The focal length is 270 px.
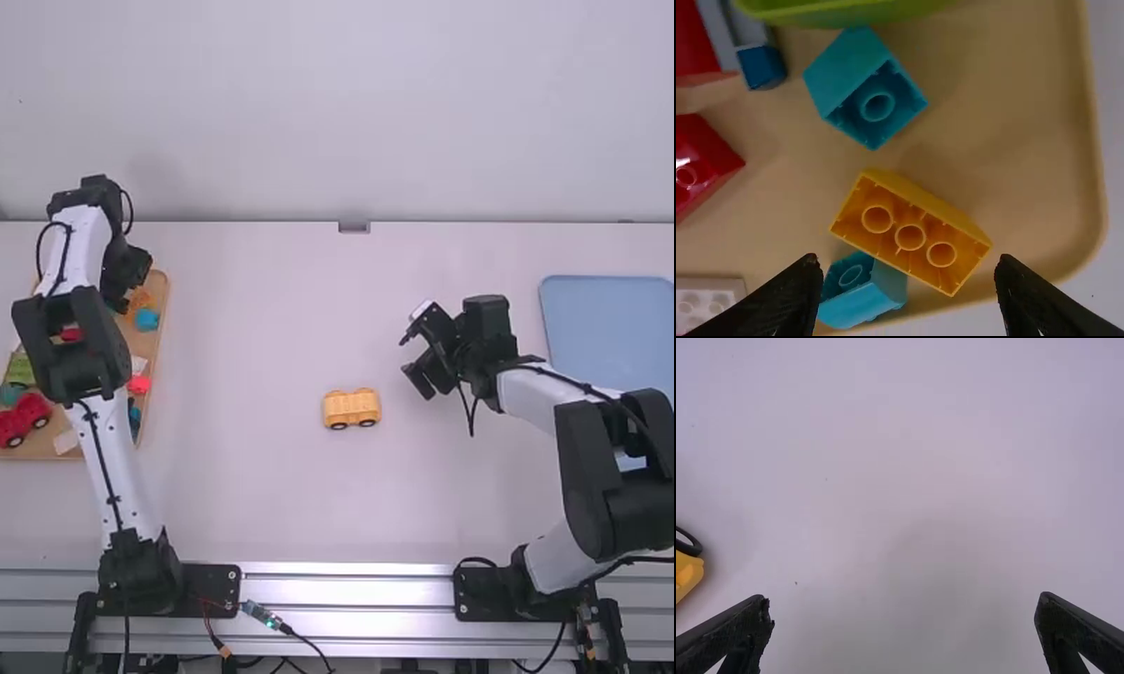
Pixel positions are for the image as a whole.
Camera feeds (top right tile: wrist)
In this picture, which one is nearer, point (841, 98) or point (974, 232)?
point (841, 98)

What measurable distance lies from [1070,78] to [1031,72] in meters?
0.016

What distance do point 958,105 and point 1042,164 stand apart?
4.9cm

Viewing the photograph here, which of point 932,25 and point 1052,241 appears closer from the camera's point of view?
point 932,25

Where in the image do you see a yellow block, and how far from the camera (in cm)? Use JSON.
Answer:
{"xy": [912, 232], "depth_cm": 11.7}

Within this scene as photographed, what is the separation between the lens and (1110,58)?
4.60 inches

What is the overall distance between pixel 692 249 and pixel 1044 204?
0.188 metres

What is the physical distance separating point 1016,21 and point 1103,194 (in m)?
0.086

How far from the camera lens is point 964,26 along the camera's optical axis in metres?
0.114

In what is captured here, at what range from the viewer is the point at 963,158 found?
0.130m

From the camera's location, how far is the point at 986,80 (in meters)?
0.120

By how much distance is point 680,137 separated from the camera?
11.3 cm

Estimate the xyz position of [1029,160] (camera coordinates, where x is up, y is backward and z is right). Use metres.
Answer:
(0.005, -0.129, 0.059)

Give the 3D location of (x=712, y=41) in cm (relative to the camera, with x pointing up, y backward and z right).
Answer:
(4.9, -10.3, -7.4)

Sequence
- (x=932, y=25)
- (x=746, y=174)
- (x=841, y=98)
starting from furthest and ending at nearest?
(x=746, y=174)
(x=932, y=25)
(x=841, y=98)

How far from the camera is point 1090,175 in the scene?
126mm

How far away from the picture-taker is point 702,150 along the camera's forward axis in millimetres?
116

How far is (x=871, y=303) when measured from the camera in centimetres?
11.5
